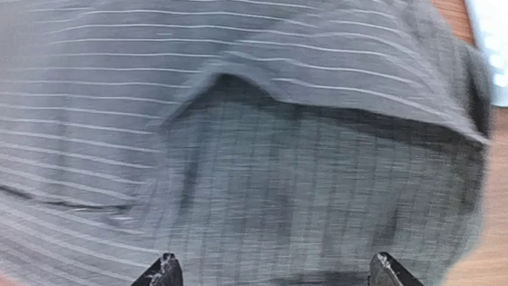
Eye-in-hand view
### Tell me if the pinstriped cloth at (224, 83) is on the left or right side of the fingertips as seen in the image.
Left

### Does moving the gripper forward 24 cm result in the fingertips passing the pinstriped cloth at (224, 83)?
Yes

